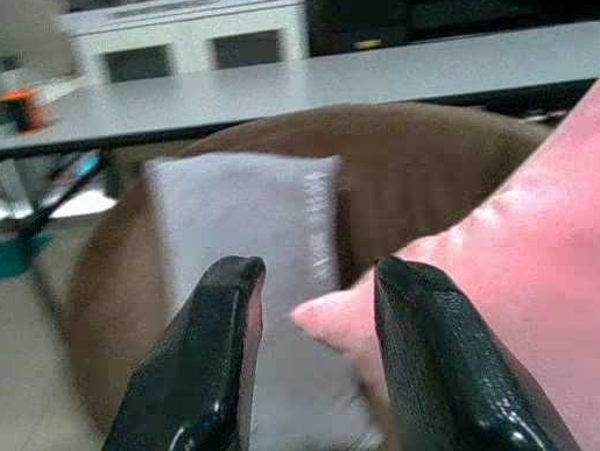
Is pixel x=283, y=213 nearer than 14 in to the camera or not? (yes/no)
No
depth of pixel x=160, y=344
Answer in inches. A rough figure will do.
~3 in
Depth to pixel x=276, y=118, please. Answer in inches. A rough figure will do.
~33 in
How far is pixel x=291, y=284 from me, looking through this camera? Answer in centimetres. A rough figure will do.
~59 cm
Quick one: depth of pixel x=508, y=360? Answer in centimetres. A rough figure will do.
~7 cm
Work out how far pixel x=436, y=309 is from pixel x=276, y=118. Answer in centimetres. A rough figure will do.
~78 cm
